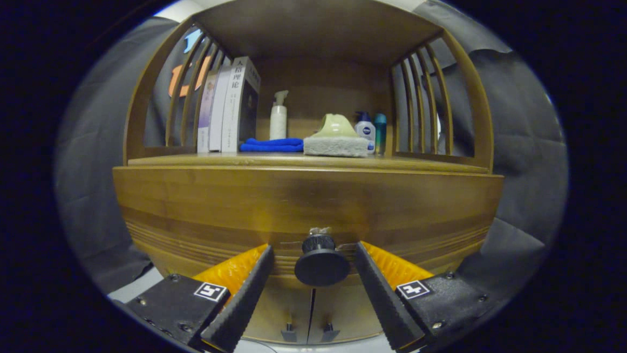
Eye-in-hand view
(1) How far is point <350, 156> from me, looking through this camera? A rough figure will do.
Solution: Depth: 0.18 metres.
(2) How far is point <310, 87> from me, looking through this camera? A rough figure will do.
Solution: Depth: 0.46 metres.
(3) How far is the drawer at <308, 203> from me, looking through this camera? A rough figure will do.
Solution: Depth: 0.14 metres.
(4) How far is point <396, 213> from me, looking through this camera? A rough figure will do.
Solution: Depth: 0.14 metres.
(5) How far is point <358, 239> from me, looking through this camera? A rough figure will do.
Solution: Depth: 0.15 metres.
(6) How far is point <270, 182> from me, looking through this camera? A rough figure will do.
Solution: Depth: 0.14 metres.
